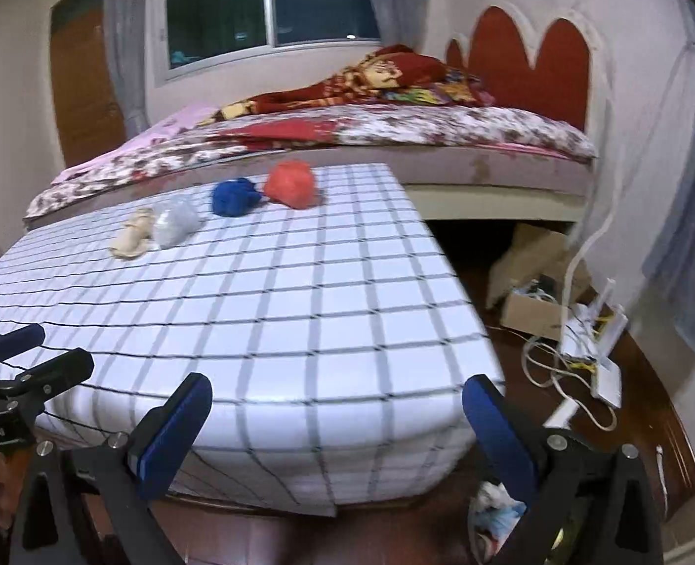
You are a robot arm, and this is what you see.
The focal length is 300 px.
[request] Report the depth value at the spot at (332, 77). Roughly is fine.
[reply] Roughly 151 cm from the viewpoint.
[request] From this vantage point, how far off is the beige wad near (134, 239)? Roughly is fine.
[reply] Somewhere near 35 cm.
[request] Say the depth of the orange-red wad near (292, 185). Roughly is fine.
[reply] Roughly 39 cm from the viewpoint.
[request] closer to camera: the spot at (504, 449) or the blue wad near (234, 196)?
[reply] the spot at (504, 449)
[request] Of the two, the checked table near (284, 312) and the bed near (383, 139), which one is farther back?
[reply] The bed is more distant.
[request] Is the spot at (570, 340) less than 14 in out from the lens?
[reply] no
